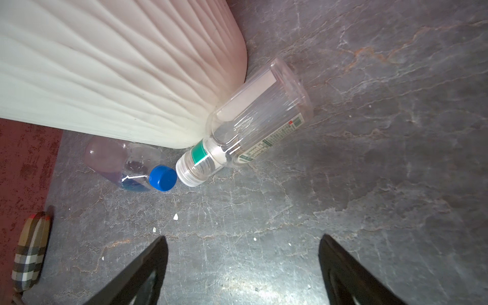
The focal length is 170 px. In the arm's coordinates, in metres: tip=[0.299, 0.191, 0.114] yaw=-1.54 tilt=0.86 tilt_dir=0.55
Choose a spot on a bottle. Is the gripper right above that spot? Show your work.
Bottle: pixel (268, 108)
Going straight down, the gripper lands at: (287, 221)
Error right in the image ≈ 0.004 m
Error up in the image ≈ 0.097 m
Image right, in the arm's axes = (cos(yaw), sin(yaw)) = (cos(-1.54), sin(-1.54)) = (0.031, -1.000)
Image up, in the arm's axes = (-sin(yaw), cos(yaw)) = (1.000, 0.031)
Move = error right × image right + error up × image up = 0.004 × (0.031, -1.000) + 0.097 × (1.000, 0.031) = (0.097, -0.001) m
Goal = tip + move = (0.299, 0.191) + (0.097, -0.001) = (0.396, 0.190) m
Distance to move = √(0.097² + (-0.001)²) = 0.097 m
Lined up (within 0.02 m)? 0.097 ≥ 0.02, so no
